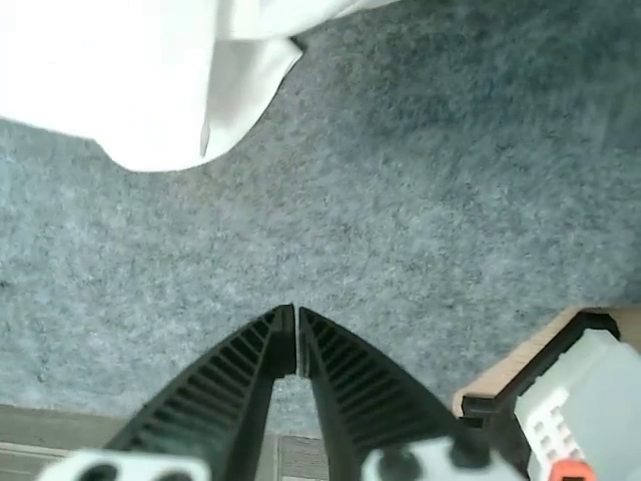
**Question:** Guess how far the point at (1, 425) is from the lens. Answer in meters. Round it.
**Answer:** 1.23 meters

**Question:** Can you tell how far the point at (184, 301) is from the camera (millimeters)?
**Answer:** 221 millimeters

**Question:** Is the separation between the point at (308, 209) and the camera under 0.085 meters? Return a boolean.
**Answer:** False

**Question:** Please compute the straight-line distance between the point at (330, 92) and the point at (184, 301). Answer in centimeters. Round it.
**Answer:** 12 centimeters

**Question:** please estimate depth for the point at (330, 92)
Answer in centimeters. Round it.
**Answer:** 18 centimeters

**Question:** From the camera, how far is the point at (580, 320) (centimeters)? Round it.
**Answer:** 21 centimeters

